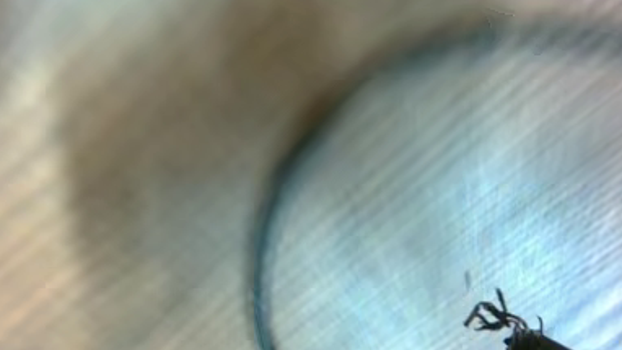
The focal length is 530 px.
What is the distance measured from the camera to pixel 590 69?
139 mm

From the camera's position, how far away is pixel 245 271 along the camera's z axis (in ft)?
0.51

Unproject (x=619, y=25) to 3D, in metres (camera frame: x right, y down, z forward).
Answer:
(0.074, -0.036, 0.135)

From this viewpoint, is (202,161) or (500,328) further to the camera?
(500,328)

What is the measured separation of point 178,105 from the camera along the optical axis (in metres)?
0.13

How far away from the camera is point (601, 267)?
163mm

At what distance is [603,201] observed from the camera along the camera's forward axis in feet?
0.51

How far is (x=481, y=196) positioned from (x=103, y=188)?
10.4 cm

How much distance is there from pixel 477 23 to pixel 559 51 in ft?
0.07

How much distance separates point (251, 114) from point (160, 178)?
31 mm

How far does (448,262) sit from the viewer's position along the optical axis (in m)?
0.16

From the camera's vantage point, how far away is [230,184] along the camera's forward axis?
0.471ft

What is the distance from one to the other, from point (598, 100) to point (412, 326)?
82mm

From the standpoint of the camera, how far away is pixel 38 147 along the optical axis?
135mm

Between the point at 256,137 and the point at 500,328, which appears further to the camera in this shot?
the point at 500,328

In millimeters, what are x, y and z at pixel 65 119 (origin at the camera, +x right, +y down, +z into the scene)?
(-65, -15, 133)

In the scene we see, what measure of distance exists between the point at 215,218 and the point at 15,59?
0.221 ft

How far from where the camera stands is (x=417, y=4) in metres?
0.13

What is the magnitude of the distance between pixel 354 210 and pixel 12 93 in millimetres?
97

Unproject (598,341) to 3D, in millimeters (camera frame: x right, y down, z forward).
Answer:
(88, 51, 174)

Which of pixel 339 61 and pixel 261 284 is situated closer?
pixel 339 61
